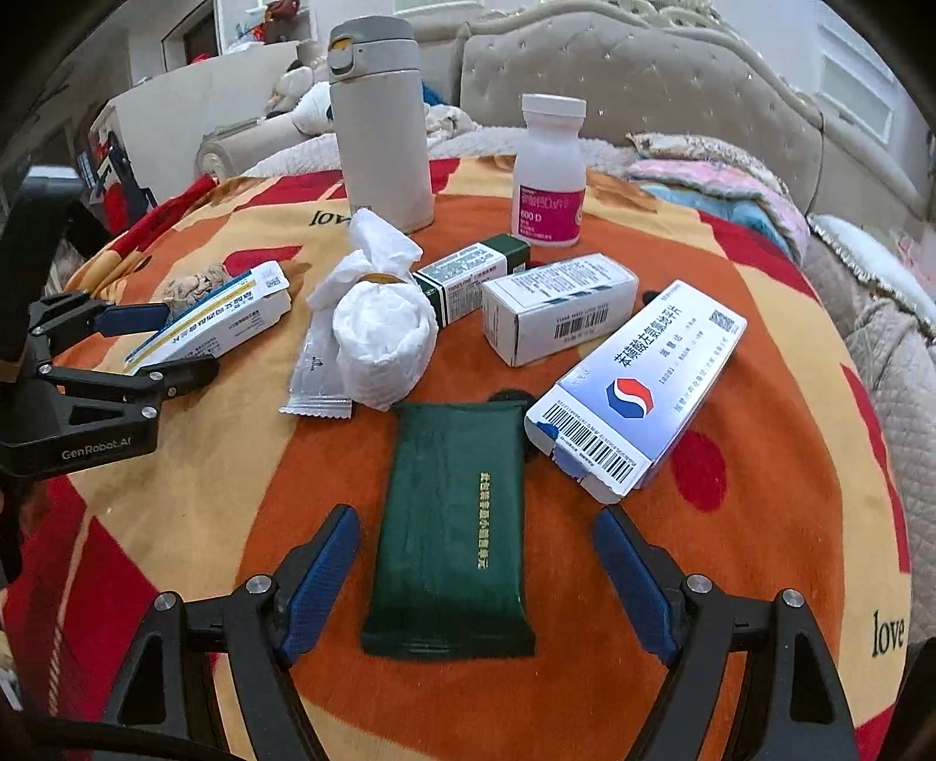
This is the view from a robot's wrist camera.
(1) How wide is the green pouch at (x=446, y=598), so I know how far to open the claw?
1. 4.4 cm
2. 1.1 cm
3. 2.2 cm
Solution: 1
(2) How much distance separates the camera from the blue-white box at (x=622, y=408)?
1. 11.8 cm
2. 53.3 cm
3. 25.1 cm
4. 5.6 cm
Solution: 1
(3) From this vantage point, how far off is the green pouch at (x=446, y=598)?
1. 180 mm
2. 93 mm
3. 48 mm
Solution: 2
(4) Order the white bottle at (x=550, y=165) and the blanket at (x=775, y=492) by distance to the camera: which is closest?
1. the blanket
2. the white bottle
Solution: 1
